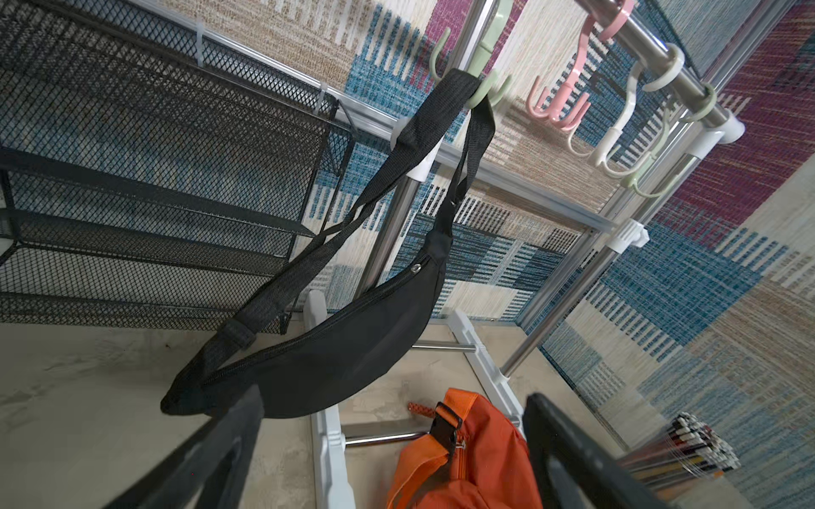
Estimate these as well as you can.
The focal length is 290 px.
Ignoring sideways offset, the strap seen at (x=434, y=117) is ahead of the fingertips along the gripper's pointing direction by 192 millimeters.
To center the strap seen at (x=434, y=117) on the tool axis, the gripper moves 33 millimeters to the right and 71 millimeters up.
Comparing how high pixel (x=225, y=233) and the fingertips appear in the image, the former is higher.
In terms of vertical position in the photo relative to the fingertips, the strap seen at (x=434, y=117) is further up.
